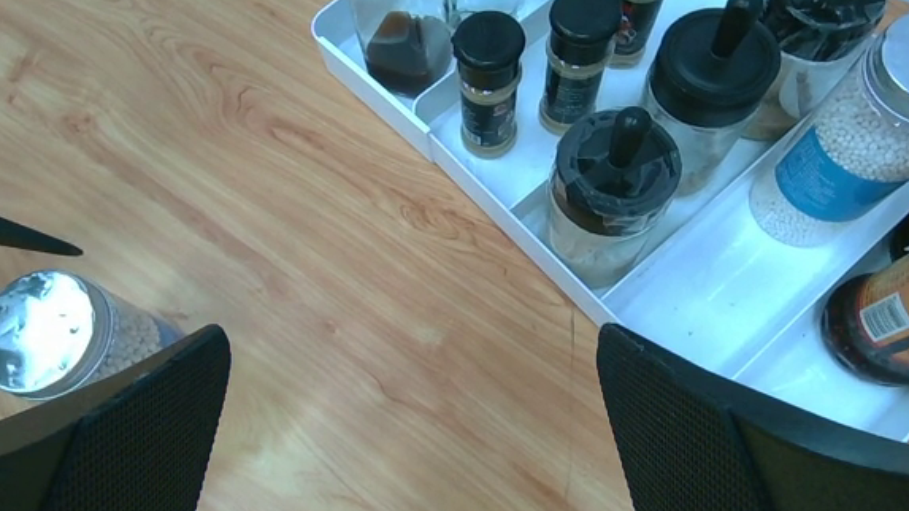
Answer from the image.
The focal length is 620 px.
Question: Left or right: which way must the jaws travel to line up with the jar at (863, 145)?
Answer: right

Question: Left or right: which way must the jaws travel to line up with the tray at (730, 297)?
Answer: right

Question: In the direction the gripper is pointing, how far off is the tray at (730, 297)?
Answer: 0.15 m

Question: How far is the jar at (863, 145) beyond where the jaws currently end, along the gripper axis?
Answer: 0.15 m

